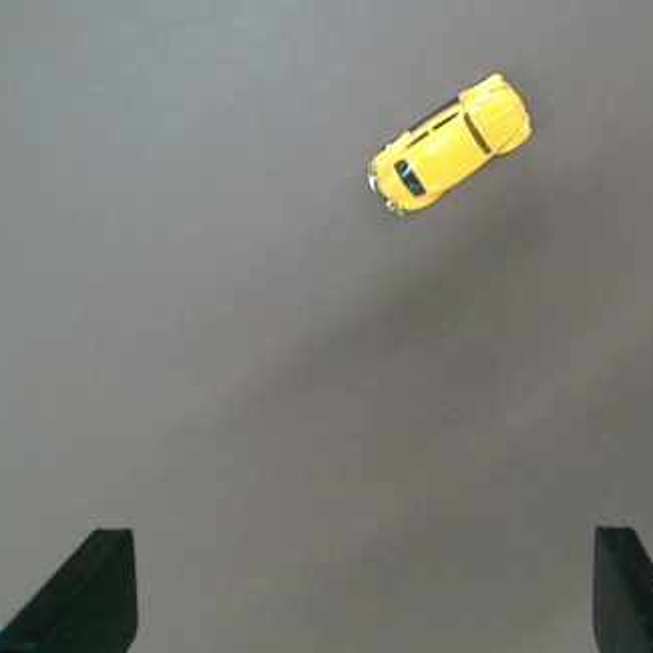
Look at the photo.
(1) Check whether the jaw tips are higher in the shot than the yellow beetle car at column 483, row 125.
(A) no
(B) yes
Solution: (A)
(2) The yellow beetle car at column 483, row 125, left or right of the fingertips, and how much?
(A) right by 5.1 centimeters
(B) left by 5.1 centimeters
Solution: (A)
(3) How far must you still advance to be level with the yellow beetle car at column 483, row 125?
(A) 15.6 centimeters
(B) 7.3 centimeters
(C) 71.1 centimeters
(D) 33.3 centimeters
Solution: (D)
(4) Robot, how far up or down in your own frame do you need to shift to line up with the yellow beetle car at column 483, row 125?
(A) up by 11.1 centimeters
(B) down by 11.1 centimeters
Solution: (A)
